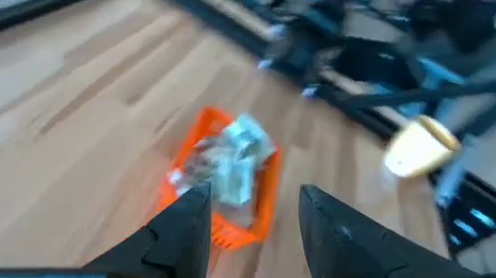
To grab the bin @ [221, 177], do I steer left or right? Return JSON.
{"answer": "left"}
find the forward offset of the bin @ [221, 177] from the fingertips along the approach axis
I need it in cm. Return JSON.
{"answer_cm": 23.3}
